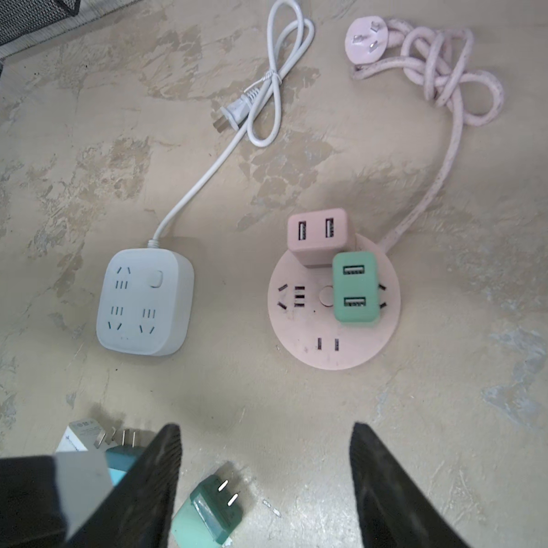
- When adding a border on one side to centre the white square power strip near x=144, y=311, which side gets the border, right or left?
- left
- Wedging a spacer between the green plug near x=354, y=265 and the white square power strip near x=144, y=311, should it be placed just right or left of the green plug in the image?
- left
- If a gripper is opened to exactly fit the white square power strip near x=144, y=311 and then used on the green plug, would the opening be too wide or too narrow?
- too wide
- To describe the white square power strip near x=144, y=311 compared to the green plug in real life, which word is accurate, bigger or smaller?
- bigger
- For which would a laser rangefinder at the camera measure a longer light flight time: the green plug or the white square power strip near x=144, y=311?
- the white square power strip
